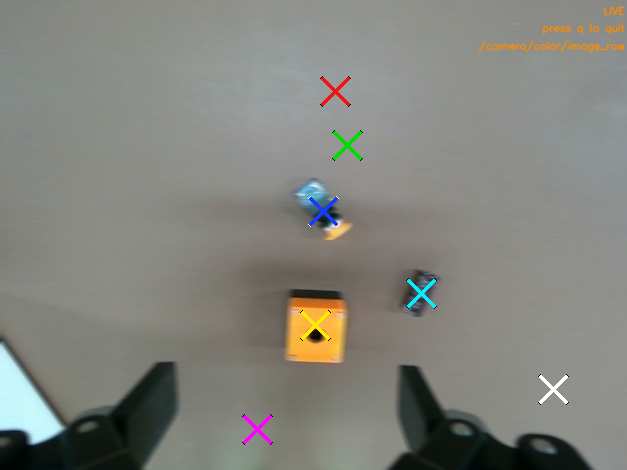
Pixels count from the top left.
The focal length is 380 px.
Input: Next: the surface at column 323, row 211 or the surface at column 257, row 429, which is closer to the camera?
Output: surface at column 323, row 211
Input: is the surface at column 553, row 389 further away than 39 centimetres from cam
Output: yes
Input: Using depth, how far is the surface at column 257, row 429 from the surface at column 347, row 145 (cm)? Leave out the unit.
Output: 46.2
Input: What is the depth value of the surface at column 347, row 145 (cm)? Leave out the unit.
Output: 49.9
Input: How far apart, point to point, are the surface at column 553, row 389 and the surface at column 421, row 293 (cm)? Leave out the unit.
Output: 30.1
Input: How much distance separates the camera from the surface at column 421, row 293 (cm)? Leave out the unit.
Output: 52.7
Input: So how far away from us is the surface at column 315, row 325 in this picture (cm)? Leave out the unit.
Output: 49.3
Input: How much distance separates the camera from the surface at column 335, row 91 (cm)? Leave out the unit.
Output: 48.2
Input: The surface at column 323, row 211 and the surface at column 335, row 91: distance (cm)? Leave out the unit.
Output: 15.3
